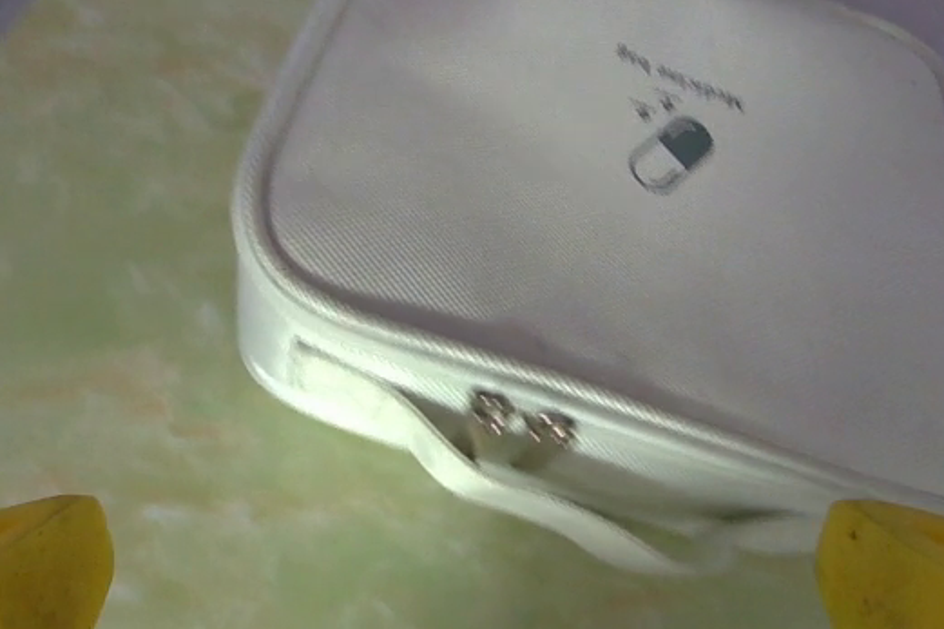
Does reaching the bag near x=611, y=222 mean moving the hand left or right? right
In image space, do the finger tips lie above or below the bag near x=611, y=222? below
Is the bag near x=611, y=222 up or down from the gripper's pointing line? down
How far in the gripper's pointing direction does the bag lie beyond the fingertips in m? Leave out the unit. 0.128
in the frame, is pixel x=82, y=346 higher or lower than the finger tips higher
